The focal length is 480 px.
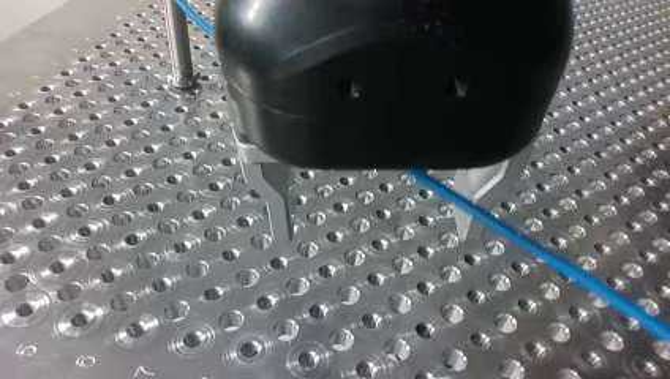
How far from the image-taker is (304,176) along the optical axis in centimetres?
24.2

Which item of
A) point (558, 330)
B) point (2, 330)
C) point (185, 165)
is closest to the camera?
point (2, 330)

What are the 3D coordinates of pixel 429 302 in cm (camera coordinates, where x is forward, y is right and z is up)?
(18.7, 3.4, -3.8)

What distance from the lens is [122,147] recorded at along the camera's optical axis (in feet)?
0.79

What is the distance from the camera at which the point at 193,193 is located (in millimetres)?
222

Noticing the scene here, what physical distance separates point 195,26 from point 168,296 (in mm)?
251

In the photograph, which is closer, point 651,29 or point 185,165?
point 185,165

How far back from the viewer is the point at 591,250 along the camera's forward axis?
0.713ft

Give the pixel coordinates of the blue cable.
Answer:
(538, 251)

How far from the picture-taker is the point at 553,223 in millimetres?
229

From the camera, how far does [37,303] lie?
171 millimetres

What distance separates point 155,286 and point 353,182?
10.5cm

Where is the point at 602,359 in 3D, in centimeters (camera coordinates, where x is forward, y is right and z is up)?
(17.5, 9.5, -5.6)

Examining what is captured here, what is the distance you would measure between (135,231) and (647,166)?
271 mm

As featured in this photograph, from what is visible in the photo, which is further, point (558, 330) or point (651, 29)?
point (651, 29)

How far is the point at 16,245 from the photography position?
0.19 meters

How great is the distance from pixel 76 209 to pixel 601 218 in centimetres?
24.3

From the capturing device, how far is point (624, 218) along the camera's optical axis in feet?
0.78

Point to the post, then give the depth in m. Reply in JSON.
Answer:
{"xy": [179, 43], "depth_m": 0.275}
